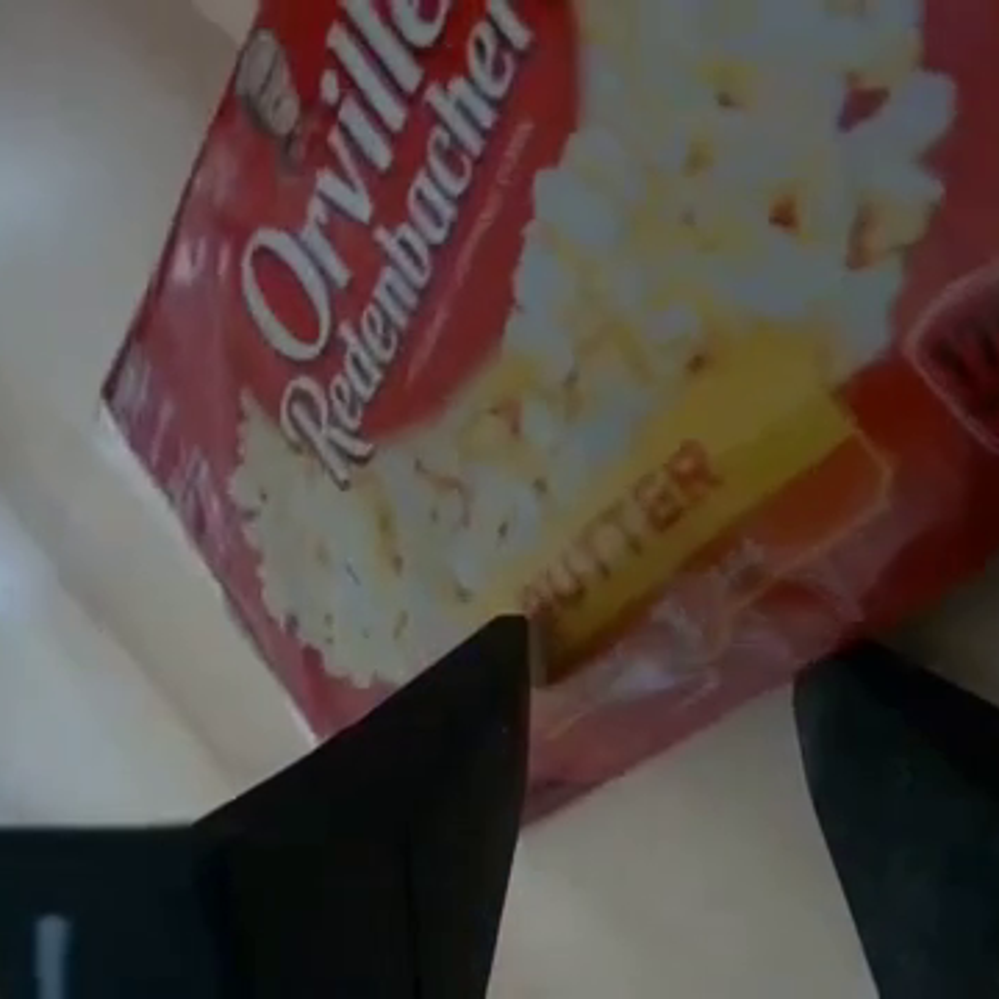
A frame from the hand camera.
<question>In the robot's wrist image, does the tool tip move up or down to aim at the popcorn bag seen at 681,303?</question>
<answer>Up.</answer>
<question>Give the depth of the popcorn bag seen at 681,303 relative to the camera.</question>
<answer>10.0 centimeters.</answer>
